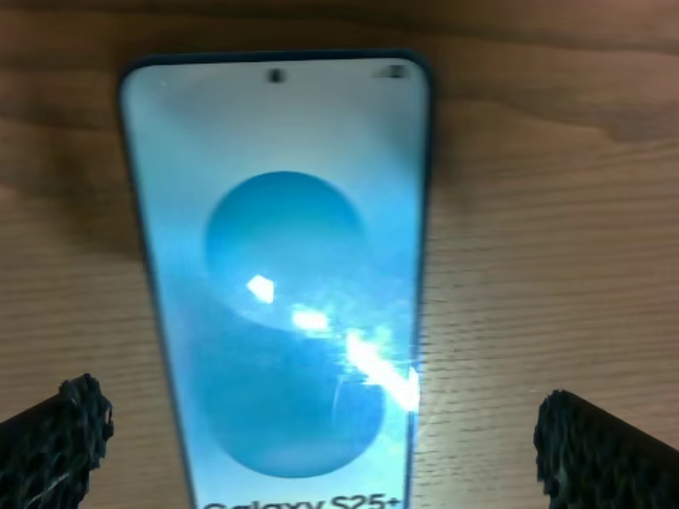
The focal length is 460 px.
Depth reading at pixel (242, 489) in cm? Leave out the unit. 15.2
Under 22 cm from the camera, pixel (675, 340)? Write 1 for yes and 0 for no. 1
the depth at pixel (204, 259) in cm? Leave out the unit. 12.1
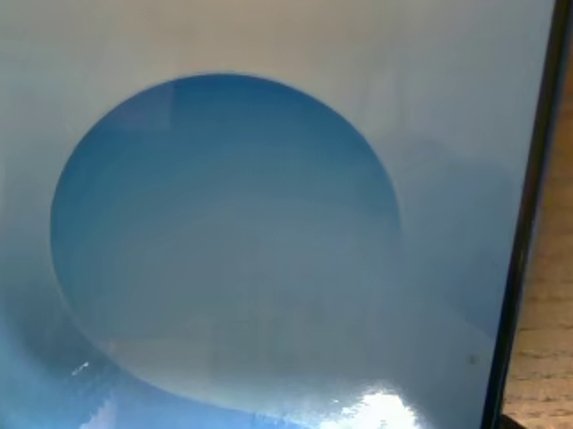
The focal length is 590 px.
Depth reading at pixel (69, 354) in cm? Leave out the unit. 7.7
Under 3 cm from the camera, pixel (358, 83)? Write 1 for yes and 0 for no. 0
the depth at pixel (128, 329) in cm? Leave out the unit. 7.6
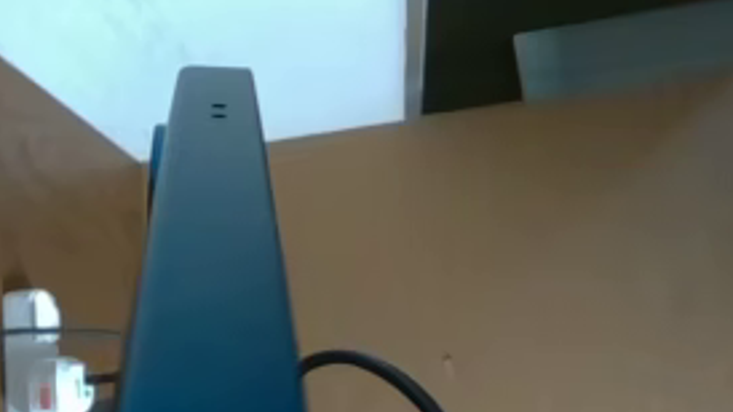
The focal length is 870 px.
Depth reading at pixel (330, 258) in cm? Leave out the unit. 108.3
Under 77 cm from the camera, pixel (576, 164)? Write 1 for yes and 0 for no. 0
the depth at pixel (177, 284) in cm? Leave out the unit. 9.6
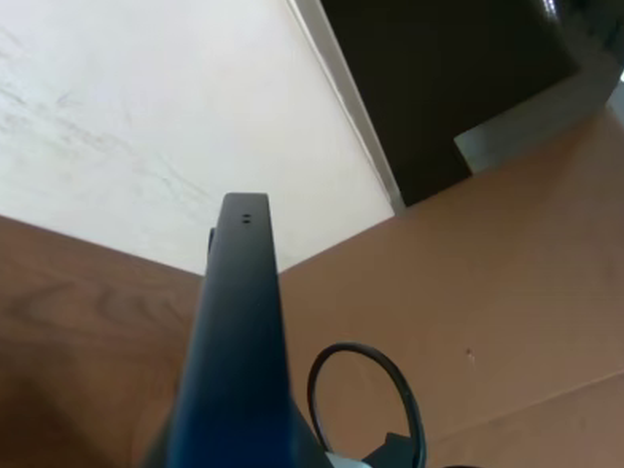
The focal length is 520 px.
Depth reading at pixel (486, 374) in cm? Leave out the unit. 94.5
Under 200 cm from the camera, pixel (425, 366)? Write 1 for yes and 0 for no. 1
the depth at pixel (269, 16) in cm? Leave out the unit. 41.8
